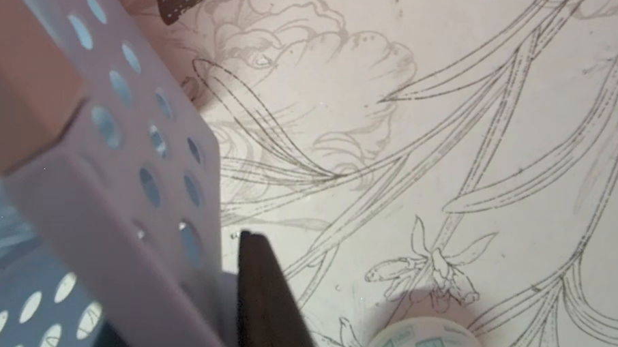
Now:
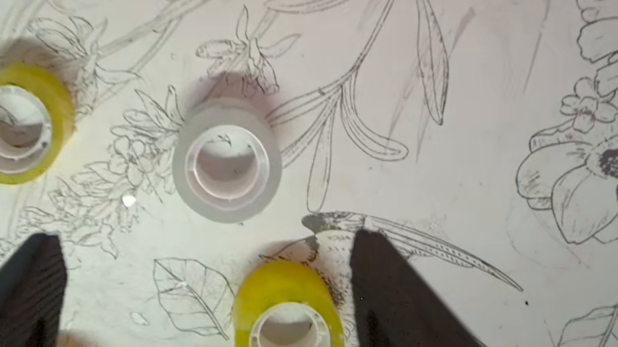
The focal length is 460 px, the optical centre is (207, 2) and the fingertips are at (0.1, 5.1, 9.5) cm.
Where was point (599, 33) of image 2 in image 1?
out of view
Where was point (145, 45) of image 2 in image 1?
[301, 282]
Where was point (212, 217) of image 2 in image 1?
out of view
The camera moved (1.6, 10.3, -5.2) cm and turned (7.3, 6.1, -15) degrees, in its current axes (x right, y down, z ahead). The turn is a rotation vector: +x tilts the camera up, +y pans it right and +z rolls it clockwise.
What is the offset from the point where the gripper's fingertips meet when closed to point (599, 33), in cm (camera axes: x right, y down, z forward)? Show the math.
Same point in image 1: out of view, so can't triangulate
Depth by eye ≈ 21.0 cm
Right of the camera = (x - centre x) * depth / focal length = (599 - 207) * 21.0 / 460 = 17.9 cm
Down from the camera = (y - centre y) * depth / focal length = (33 - 2) * 21.0 / 460 = 1.4 cm
From the fingertips = (right, down, depth) - fingertips = (17.9, 1.4, 21.0) - (0.1, 5.1, 9.5) = (17.8, -3.7, 11.5) cm
If I closed now, would that point be between the fingertips? no
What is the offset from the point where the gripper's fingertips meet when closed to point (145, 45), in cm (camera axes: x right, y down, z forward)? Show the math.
Same point in image 1: (301, 282)
Lens distortion: small
With the camera's turn undone = (301, 282) rotated by (-7.3, -6.1, 15) degrees = (168, 376)
Parallax in y = 376 - 45 = 331 px
Pixels from centre = 376 - 2 = 374 px
Depth = (focal length * move down - pixels from centre * move ahead) / parallax = (460 * 10.3 - 374 * (-5.2)) / 331 = (4738 - (-1944.8)) / 331 = 6682.8 / 331 = 20.2 cm
Right of the camera = (x - centre x) * depth / focal length = (145 - 207) * 20.2 / 460 = -2.7 cm
Down from the camera = (y - centre y) * depth / focal length = (45 - 2) * 20.2 / 460 = 1.9 cm
From the fingertips = (right, down, depth) - fingertips = (-2.7, 1.9, 20.2) - (0.1, 5.1, 9.5) = (-2.8, -3.2, 10.7) cm
If I closed now, would that point be between the fingertips? no
